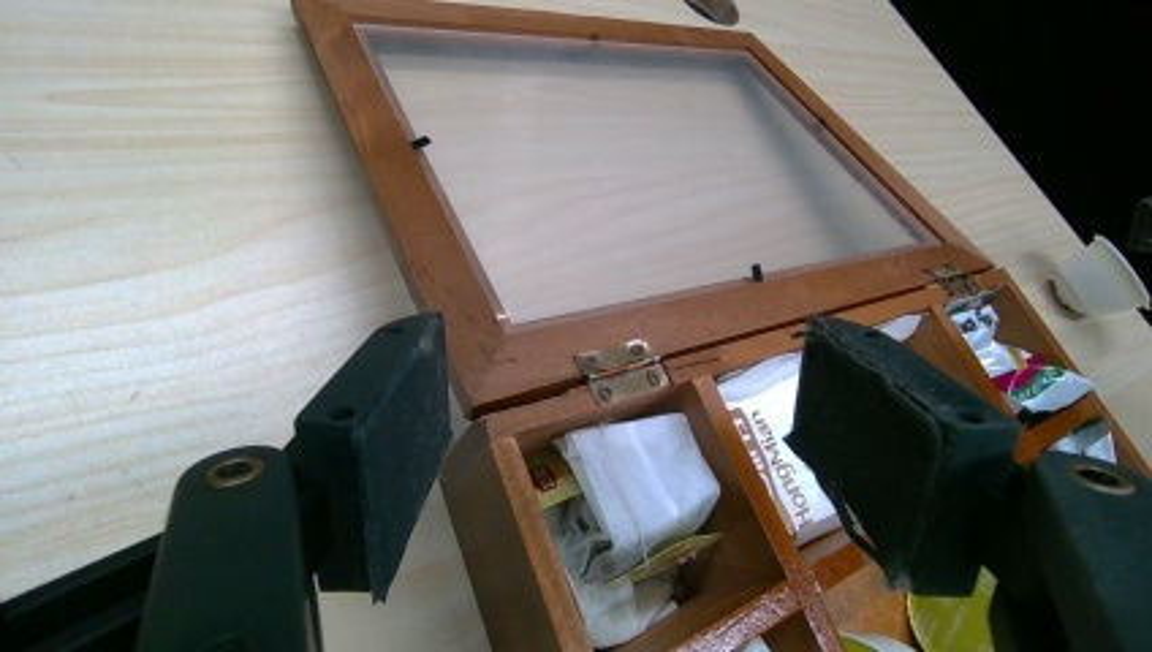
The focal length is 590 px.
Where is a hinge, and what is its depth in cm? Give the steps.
Pixel: (620, 368)
Opposite edges: (617, 347), (629, 397)
Span in pixels = sqrt((629 - 617)^2 + (397 - 347)^2) = 51 px
Physical span: about 1.5 cm
Depth = focal length * physical span / span in pixels = 590 * 1.5 / 51 = 17.4 cm
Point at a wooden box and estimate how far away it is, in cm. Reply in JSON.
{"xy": [634, 131], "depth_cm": 29.3}
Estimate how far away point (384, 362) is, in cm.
8.2
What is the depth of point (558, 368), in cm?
15.3
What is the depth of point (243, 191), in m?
0.195
